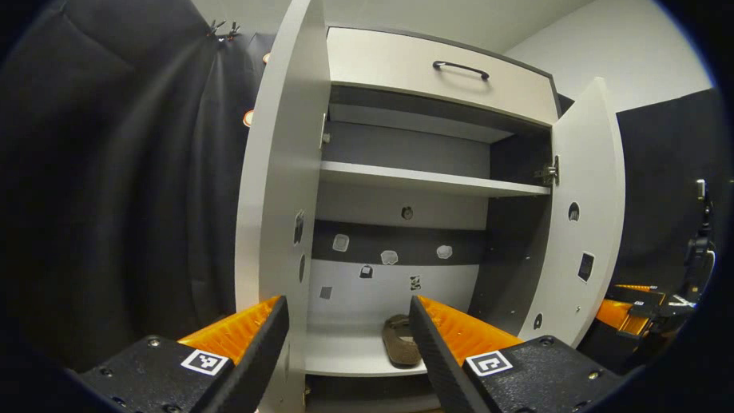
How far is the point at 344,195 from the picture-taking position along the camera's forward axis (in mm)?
638

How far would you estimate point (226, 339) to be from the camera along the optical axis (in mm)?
89

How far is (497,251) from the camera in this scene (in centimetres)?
60.1

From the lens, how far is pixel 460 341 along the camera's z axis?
0.315ft

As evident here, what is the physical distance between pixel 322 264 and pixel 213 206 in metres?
0.36

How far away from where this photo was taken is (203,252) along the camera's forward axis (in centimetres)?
60.7

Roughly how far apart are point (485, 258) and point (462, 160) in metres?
0.32

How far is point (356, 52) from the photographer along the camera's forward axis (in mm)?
382

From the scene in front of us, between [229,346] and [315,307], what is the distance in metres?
0.61

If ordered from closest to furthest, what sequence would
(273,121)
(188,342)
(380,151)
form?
(188,342) → (273,121) → (380,151)

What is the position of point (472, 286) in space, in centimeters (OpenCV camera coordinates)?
(31.4, 27.4, 68.4)

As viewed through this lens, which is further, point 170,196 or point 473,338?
point 170,196

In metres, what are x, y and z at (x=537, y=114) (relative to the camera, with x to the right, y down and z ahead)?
(0.365, -0.208, 0.418)

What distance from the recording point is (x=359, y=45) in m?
0.38

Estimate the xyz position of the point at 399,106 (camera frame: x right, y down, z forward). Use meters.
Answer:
(0.066, -0.219, 0.459)

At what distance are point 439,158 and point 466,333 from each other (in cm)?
59.7

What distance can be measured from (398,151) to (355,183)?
148mm

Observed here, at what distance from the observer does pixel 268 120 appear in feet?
0.41

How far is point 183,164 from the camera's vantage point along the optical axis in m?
0.56

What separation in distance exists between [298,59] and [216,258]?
2.286 feet

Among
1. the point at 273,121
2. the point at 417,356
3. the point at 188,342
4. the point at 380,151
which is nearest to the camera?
the point at 188,342

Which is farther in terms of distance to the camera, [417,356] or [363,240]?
[363,240]

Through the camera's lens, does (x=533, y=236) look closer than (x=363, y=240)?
Yes
